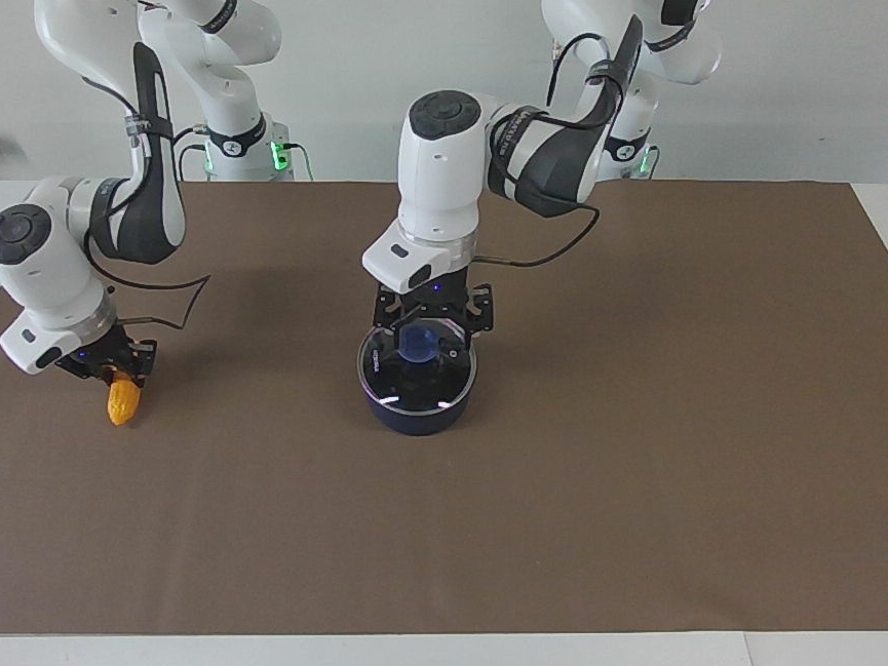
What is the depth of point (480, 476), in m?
0.895
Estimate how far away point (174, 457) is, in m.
0.905
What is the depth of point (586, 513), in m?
0.865
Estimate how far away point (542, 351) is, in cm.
102.0
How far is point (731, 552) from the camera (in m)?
0.838
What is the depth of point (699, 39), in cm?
107.5
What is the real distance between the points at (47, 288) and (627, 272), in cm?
88.5
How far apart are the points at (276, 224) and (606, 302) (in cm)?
61.1
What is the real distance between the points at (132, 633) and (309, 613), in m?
0.215
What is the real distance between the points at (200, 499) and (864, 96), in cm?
209.0
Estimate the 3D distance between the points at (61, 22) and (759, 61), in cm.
176.1
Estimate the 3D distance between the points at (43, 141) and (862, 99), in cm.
247.2
